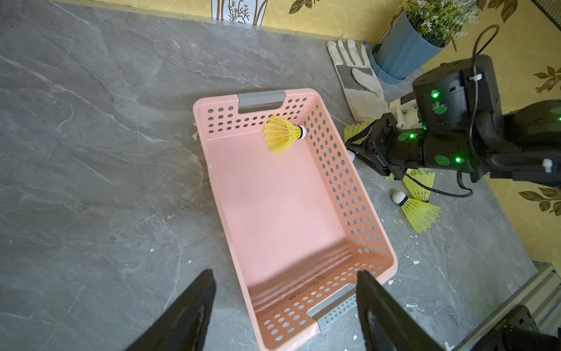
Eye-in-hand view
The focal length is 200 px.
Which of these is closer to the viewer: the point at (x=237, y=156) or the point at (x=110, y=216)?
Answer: The point at (x=110, y=216).
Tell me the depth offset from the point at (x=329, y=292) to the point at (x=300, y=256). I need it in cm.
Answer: 5.1 cm.
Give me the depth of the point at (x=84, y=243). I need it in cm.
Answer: 23.8 cm.
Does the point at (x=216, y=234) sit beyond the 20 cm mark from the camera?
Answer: Yes.
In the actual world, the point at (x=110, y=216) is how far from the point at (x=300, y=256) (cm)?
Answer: 27.1 cm.
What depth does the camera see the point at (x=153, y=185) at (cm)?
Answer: 28.5 cm.
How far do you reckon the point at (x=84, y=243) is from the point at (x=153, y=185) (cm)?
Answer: 9.6 cm.
